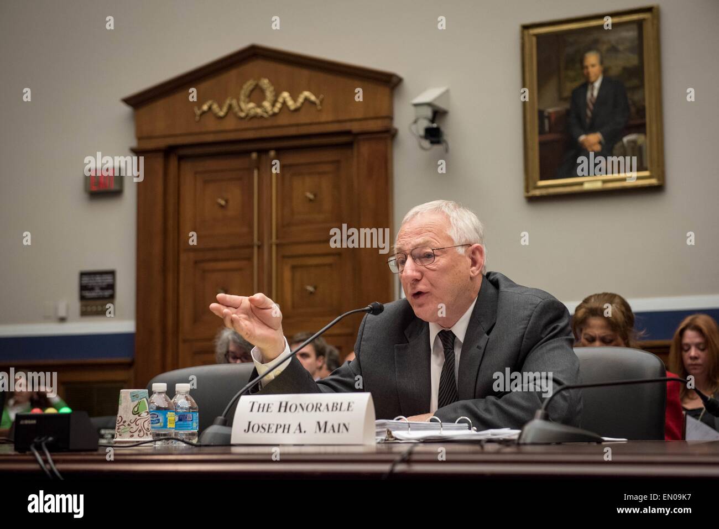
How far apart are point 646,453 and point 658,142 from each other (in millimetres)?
4479

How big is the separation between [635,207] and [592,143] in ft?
1.59

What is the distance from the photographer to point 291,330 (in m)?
6.09

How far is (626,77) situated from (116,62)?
377cm

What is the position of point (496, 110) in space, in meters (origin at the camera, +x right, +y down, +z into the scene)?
(0.92, -1.03, 5.72)

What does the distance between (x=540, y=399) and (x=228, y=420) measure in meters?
1.09

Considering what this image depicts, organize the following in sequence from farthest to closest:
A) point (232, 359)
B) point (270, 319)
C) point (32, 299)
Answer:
point (32, 299) → point (232, 359) → point (270, 319)

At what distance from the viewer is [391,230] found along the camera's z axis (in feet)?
19.3

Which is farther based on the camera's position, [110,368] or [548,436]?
[110,368]

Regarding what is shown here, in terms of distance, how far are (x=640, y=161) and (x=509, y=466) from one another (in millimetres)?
4628

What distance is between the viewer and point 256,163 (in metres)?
6.25

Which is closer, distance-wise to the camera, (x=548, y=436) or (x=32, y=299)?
(x=548, y=436)

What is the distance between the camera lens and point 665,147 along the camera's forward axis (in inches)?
210

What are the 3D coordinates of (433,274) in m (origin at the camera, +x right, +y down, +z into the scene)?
(0.22, 0.03, 2.49)

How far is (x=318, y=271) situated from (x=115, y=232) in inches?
64.2

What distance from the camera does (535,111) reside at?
558 centimetres

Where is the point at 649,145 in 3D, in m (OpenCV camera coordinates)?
(1.79, -0.74, 5.30)

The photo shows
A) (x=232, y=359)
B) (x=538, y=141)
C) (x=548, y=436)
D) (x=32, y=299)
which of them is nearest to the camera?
(x=548, y=436)

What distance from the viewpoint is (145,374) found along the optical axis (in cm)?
622

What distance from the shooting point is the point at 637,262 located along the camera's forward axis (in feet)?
17.6

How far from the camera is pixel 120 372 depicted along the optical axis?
20.7ft

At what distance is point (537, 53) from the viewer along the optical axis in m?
5.61
